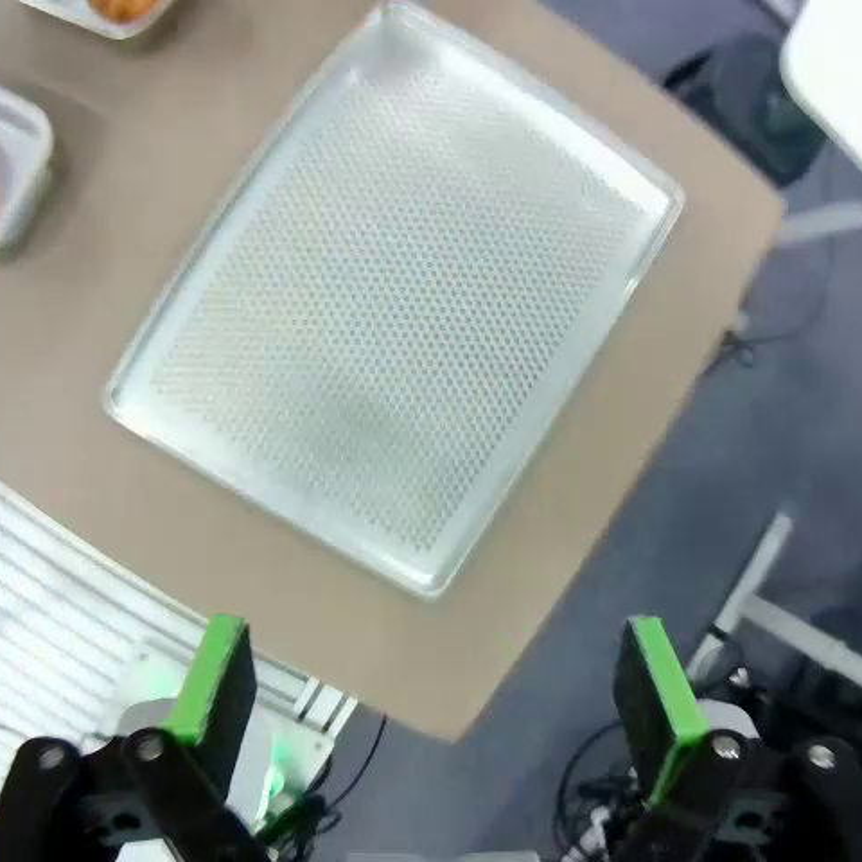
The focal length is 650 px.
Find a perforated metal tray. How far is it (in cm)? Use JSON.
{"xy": [374, 333], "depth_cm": 49.0}
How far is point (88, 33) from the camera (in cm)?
42.4
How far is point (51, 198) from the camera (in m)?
0.44
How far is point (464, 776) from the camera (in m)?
1.54
